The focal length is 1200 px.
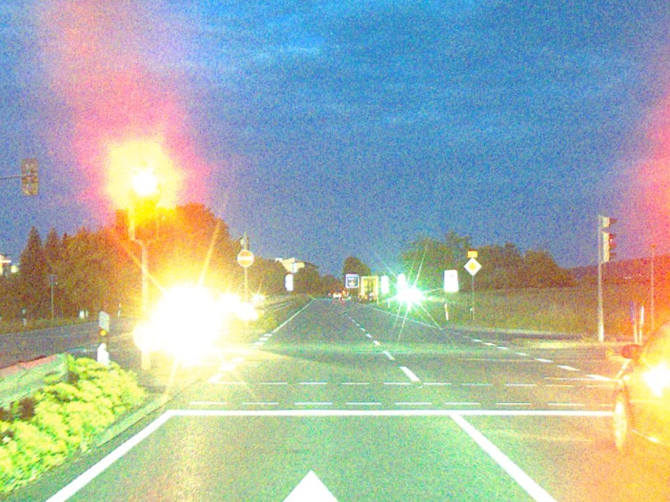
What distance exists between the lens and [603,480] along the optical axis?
9632 mm

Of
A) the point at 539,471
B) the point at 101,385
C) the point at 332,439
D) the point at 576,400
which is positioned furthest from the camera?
the point at 576,400

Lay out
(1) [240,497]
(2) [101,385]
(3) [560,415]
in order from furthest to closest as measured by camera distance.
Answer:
(3) [560,415] → (2) [101,385] → (1) [240,497]

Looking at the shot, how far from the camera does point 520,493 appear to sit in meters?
9.08

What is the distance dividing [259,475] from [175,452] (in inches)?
67.8

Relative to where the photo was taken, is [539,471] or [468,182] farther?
[468,182]

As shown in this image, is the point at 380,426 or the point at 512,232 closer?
the point at 380,426

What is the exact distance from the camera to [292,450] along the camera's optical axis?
1131cm

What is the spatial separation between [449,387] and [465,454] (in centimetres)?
804

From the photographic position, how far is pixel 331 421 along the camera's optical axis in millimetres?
13821

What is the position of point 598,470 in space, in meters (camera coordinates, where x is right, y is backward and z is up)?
(2.29, -10.31, -1.82)

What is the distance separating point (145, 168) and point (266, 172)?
80.3 feet

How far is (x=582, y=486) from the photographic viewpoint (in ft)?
30.6

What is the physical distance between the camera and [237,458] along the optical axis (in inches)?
421

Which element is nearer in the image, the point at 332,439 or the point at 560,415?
the point at 332,439

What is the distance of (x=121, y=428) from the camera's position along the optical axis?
12.6 metres

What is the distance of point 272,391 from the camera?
18171 mm

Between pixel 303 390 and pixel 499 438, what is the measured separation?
246 inches

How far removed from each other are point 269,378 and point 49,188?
89.6 feet

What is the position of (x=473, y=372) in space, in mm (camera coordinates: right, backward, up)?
(2659, -22865, -2242)

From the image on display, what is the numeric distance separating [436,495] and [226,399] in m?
8.22

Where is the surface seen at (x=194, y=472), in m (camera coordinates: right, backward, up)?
(-1.18, -10.00, -1.77)

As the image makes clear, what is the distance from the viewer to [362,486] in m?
9.36
